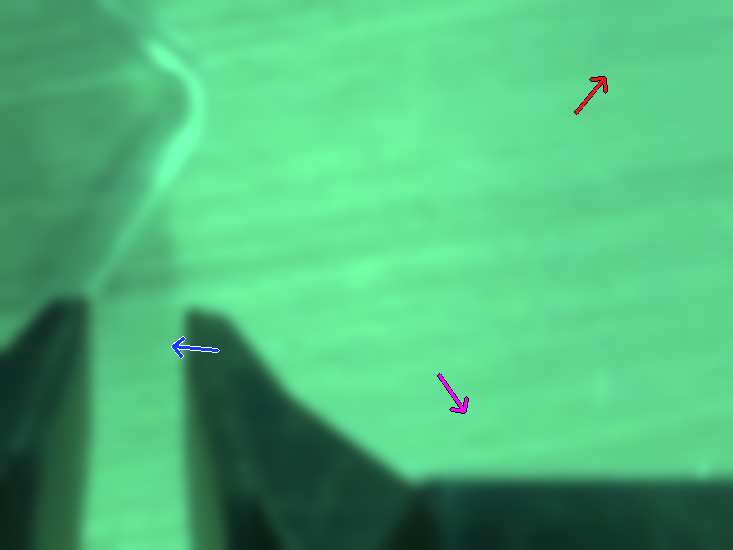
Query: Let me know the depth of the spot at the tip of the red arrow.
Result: 7.3 in
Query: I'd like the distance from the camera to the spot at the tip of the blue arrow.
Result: 6.8 in
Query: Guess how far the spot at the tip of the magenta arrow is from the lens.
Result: 7.9 in
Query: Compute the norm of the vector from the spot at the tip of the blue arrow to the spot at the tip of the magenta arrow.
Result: 2.2 in
